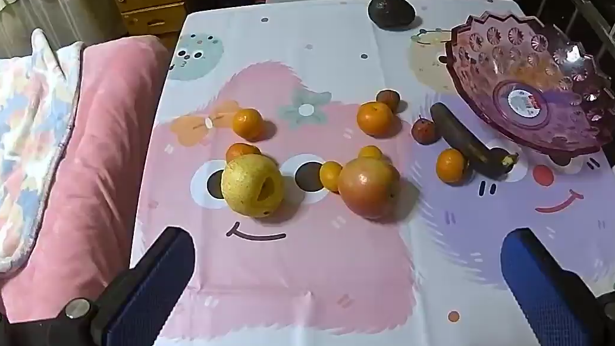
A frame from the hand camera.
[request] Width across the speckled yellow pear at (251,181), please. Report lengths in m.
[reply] 0.068 m
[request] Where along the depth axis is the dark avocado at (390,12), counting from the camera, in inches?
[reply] 22.8 in
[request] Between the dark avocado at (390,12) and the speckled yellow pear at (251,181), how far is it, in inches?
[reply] 14.4 in
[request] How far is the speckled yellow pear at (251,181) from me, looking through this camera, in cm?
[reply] 36.6 cm
